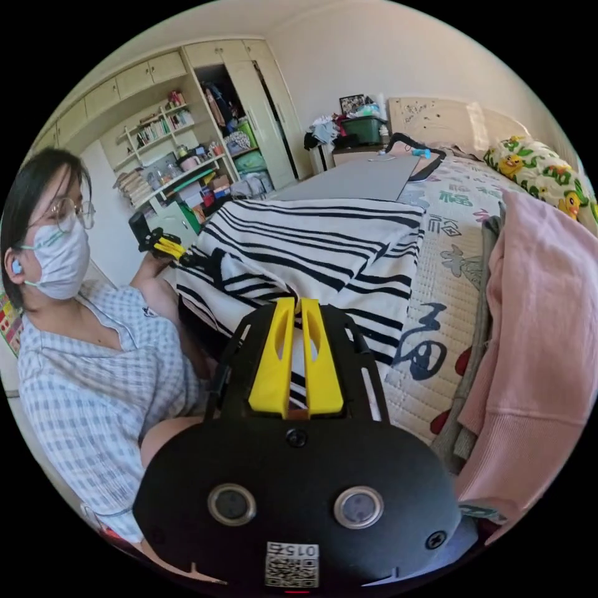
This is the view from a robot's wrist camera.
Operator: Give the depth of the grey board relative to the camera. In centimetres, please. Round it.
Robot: 56 cm
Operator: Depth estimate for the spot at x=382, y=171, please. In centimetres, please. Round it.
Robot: 59 cm
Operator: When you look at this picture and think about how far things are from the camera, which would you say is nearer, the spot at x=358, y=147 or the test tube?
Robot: not in this picture
